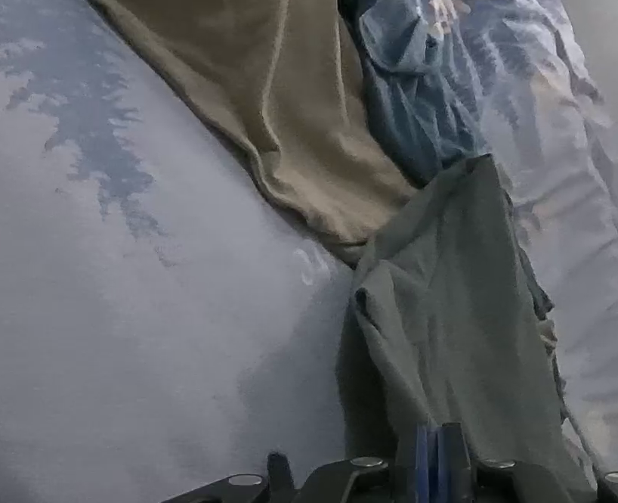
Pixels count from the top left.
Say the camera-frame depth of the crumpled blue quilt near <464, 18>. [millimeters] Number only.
876
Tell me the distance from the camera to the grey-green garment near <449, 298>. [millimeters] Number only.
367
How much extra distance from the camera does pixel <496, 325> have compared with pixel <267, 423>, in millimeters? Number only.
186
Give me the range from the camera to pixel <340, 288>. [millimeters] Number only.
306
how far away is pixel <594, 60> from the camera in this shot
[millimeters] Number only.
1267
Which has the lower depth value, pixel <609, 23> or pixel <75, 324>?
pixel <75, 324>
